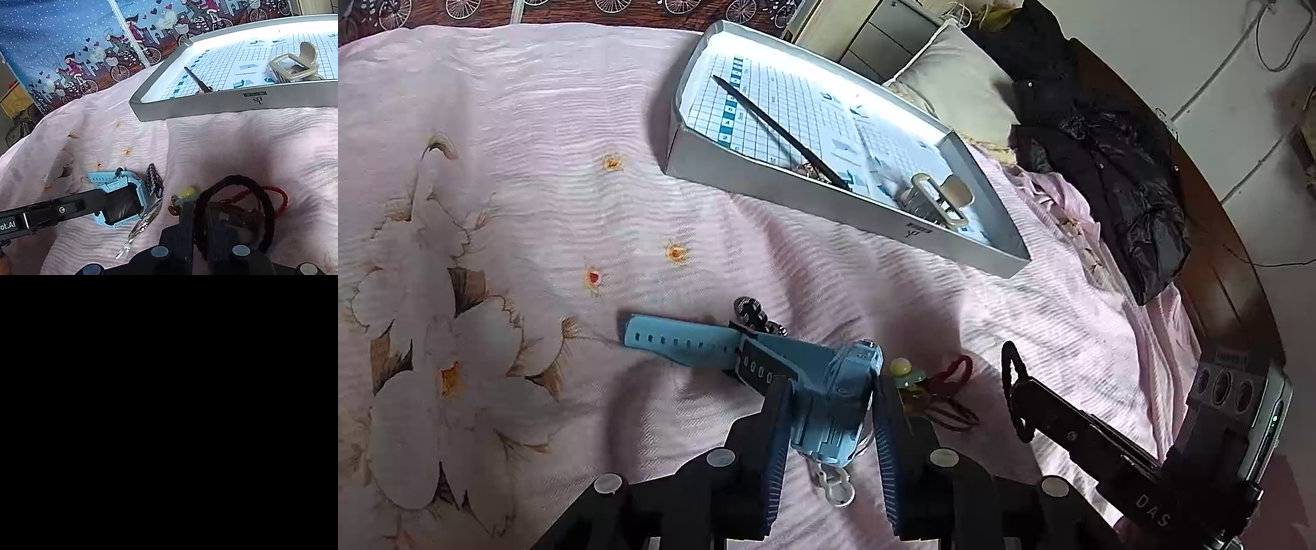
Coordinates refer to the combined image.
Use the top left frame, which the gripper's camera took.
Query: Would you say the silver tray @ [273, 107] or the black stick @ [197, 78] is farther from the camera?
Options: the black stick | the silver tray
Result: the black stick
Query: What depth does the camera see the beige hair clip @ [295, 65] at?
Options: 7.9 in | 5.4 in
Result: 7.9 in
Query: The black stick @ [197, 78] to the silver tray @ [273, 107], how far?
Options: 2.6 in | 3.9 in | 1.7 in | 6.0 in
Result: 6.0 in
